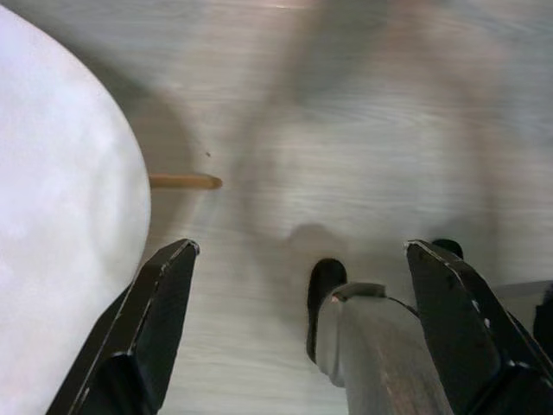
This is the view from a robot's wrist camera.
From the camera, how far is the point at column 19, row 350 in cm? Round it. Number only.
22
From the camera, how far is the point at column 529, row 364 in cm? Round it. Number only.
6
From the camera, how far is the point at column 221, row 233 in cm? Round it. Number only.
62
From the camera, how far is the point at column 85, row 235 in cm? Round it. Number only.
22
From the camera, how far is the point at column 263, row 347 in cm? Round it. Number only.
62
From the camera, how far is the point at column 92, row 188 in cm? Round it. Number only.
22
How much distance lies between the point at column 19, row 350 and the point at column 529, row 364, point to point in cm? Round it. Number only.
27
